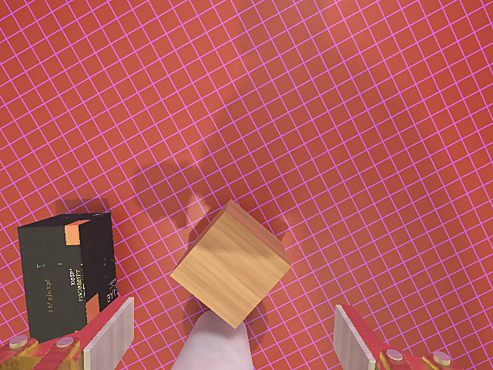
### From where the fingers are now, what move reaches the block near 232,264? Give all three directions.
Left: 0.004 meters, then up: 0.007 meters, then forward: 0.052 meters.

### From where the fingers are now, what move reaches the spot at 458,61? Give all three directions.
Right: 0.170 meters, then up: 0.150 meters, then forward: 0.107 meters.

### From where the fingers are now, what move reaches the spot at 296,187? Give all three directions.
Right: 0.046 meters, then up: 0.051 meters, then forward: 0.107 meters.

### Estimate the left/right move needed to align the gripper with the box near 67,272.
Left: 0.116 meters.

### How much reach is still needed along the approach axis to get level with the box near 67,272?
0.061 meters.

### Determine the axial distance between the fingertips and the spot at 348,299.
0.108 meters.

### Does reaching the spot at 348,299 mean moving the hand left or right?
Right.

